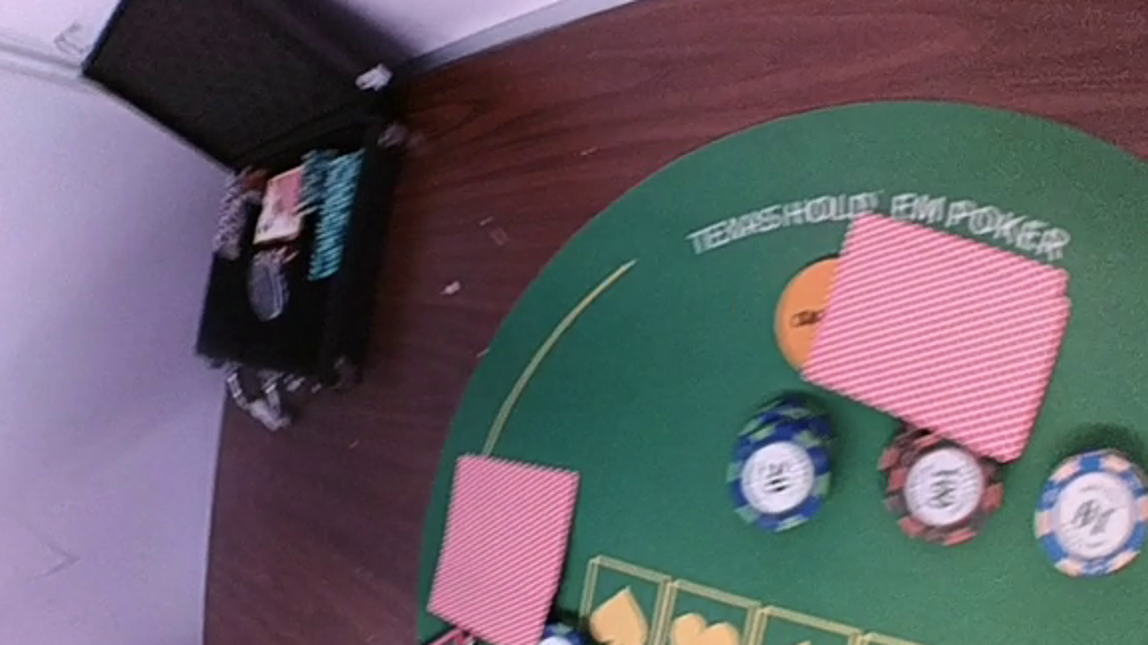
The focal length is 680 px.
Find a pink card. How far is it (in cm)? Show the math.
Pixel: (509, 516)
Opposite edges: (484, 639), (520, 462)
Apparent span = sqrt((520 - 484)**2 + (639 - 462)**2) = 181 px
Real span ~ 9.8 cm
Depth = focal length * real span / apparent span = 680 * 9.8 / 181 = 36.8 cm
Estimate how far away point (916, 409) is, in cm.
21.8
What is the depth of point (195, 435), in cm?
70.5
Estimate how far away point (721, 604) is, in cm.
27.1
